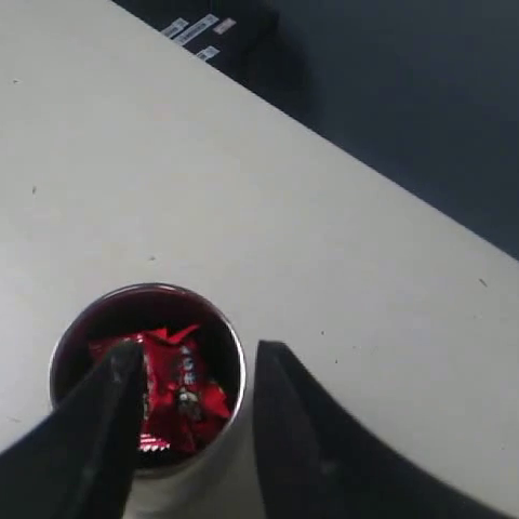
<question>Measure how far the cup at (227, 325) is from the gripper's fingertips. Round it.</question>
<answer>7 cm.</answer>
